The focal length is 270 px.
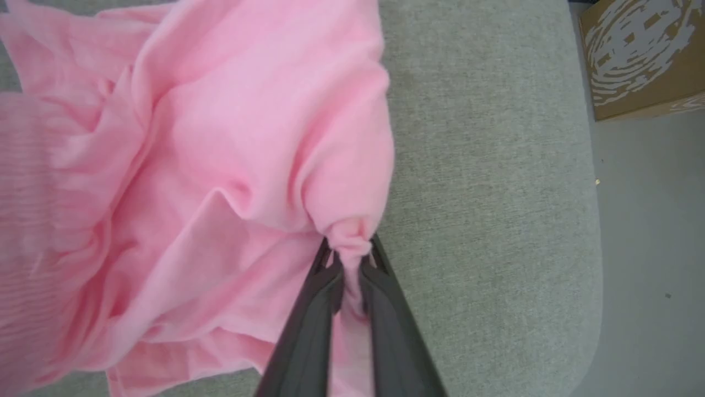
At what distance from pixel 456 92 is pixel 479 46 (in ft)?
0.10

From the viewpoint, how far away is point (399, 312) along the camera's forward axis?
0.06 m

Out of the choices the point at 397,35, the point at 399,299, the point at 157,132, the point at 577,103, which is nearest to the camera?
the point at 399,299

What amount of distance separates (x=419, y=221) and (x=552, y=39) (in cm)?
14.1

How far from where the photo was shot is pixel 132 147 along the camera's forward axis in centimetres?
11.4

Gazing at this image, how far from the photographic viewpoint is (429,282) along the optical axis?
14.3 cm

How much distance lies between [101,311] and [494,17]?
245mm

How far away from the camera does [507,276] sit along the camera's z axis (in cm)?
15.0

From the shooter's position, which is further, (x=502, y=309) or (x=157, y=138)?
(x=502, y=309)

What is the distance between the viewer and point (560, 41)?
16.3 cm

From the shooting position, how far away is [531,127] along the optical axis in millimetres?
154

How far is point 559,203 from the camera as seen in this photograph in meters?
0.16

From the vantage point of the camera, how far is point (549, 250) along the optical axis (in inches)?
6.18

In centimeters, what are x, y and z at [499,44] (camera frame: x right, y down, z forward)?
(8.5, -8.7, 15.3)

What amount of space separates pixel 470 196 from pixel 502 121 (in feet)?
0.15

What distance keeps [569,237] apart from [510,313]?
0.194 feet

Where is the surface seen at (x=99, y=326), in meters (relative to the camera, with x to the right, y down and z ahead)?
(-0.104, 0.054, 0.108)

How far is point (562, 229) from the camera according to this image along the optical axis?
0.16 m

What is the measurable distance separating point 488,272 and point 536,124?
8.9 centimetres

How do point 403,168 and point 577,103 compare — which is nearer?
point 403,168

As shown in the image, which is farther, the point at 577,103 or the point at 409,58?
the point at 577,103

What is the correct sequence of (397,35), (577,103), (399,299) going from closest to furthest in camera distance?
(399,299) → (397,35) → (577,103)

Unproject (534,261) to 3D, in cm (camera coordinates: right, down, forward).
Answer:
(10.5, 3.7, 15.4)
